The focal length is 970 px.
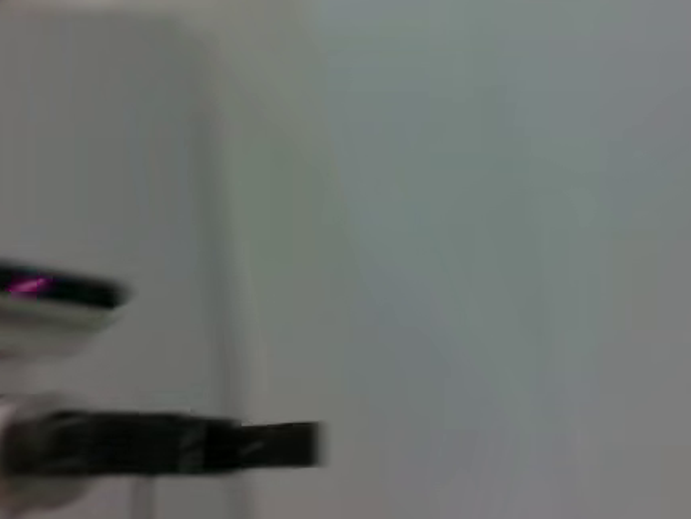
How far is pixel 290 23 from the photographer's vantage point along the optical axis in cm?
111.7

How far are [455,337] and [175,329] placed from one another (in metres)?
0.690

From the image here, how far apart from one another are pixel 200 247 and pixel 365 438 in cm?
55.2

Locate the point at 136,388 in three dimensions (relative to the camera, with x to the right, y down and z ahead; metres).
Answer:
(-0.300, 0.185, 1.435)

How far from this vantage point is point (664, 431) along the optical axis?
2.107 ft

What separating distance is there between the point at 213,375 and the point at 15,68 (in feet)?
1.791

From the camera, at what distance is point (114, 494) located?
1419mm

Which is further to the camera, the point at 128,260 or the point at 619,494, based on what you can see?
the point at 128,260

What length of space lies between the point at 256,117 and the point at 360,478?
18.37 inches

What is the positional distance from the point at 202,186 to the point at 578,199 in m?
0.843

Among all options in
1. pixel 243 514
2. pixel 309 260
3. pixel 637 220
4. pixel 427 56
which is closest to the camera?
pixel 637 220

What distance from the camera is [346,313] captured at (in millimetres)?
1040

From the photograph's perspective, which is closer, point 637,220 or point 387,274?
point 637,220

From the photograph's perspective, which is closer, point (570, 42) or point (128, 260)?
point (570, 42)

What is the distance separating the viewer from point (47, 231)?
144.2cm

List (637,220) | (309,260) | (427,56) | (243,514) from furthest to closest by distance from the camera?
(243,514) → (309,260) → (427,56) → (637,220)

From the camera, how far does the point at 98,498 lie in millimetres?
1415

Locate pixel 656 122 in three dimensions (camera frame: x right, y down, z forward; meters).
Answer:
(0.204, -0.090, 0.623)

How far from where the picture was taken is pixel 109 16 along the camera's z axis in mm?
1528

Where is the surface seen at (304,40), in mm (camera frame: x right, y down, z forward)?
(-46, -246, 1085)

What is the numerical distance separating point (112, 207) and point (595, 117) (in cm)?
94.8

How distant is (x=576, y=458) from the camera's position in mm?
722

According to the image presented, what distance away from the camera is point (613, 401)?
26.83 inches
